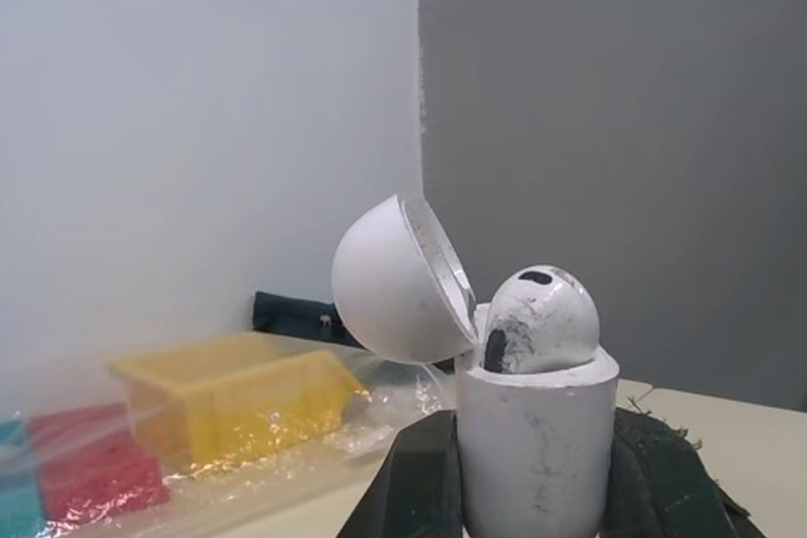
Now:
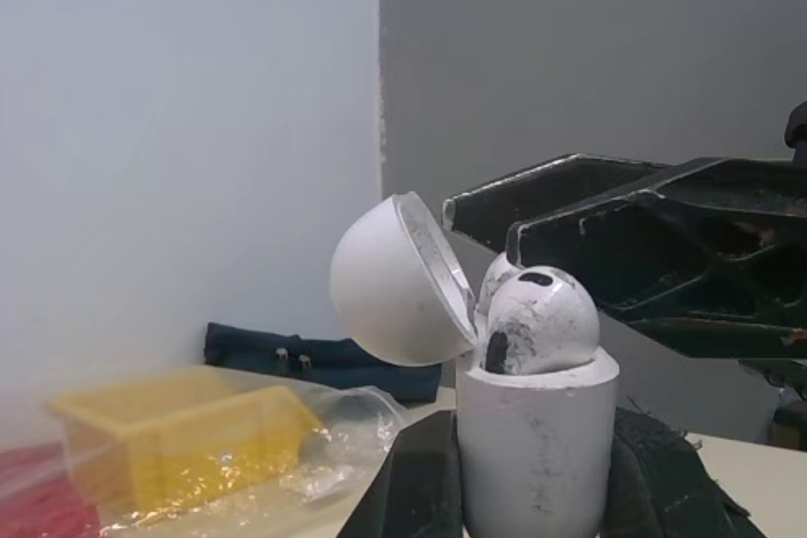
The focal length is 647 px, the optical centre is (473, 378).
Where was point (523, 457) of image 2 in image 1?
moved
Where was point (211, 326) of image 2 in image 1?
[258, 294]
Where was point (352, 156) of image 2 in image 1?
[392, 127]
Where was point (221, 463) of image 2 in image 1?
[270, 421]
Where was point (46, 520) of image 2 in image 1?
[115, 469]
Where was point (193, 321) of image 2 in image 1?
[242, 290]
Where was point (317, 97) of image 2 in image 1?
[358, 69]
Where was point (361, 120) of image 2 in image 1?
[401, 90]
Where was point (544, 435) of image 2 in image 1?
moved
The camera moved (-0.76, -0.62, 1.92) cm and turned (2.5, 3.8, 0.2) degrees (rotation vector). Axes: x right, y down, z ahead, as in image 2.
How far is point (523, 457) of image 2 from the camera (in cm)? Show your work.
In image 1: it moved, so can't triangulate
Depth ≈ 7.6 cm
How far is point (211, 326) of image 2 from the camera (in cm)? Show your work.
In image 1: (258, 294)
Lens distortion: small
Without the rotation = (258, 294) rotated by (-2.5, -3.8, -0.2) degrees = (210, 322)
Shift in y = 322 − 326 = -4 px, too small to triangulate
Depth ≈ 72.9 cm
